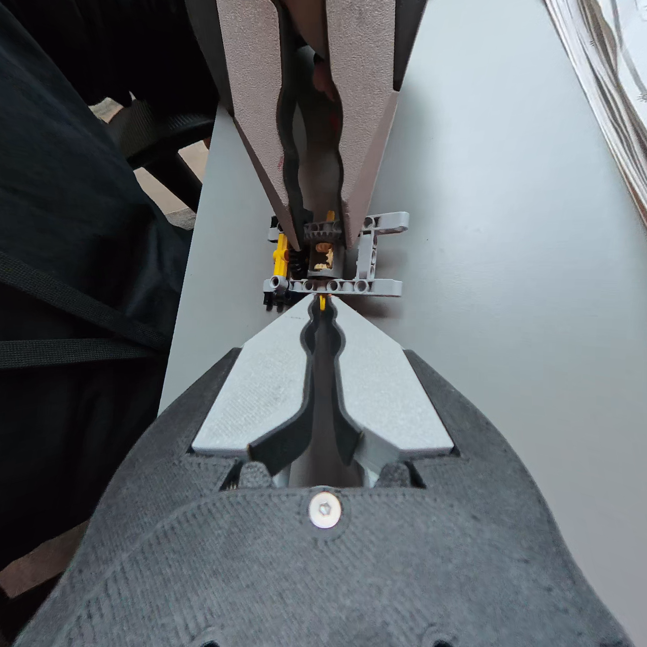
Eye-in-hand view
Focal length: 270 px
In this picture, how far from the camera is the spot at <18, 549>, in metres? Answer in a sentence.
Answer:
From the lens, the spot at <18, 549> is about 0.187 metres away.
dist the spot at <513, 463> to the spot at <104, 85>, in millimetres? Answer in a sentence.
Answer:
The distance of the spot at <513, 463> from the spot at <104, 85> is about 412 millimetres.
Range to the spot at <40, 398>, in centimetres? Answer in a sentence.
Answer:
Relative to the camera, the spot at <40, 398> sits at a depth of 17.1 centimetres.
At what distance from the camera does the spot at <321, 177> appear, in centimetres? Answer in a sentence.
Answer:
The estimated depth of the spot at <321, 177> from the camera is 18.4 centimetres.
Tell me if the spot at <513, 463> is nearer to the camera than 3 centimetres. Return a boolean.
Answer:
false
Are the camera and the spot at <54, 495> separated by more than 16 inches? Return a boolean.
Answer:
false
